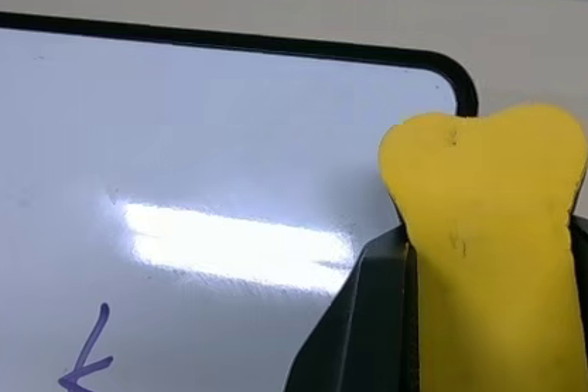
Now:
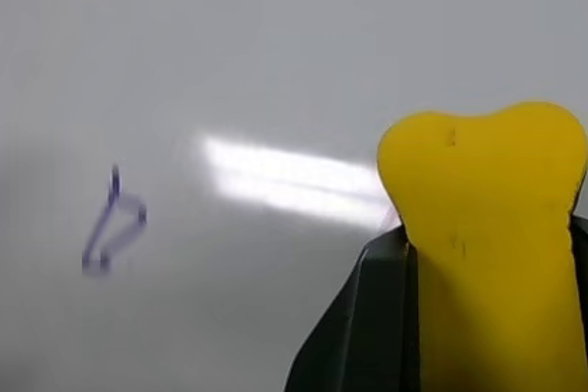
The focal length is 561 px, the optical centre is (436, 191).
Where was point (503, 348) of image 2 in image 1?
moved
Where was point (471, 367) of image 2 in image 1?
moved
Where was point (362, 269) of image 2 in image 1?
on the gripper
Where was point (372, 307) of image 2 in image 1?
on the gripper
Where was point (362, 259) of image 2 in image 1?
on the gripper
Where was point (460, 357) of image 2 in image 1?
moved
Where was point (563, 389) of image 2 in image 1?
moved
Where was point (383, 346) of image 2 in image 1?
on the gripper
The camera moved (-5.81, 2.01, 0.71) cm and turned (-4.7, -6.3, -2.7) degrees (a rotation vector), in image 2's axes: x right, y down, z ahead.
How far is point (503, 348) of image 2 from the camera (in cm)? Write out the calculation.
In image 1: it moved, so can't triangulate
Depth ≈ 8.5 cm
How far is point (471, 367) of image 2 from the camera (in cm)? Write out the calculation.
In image 1: it moved, so can't triangulate
Depth ≈ 8.5 cm
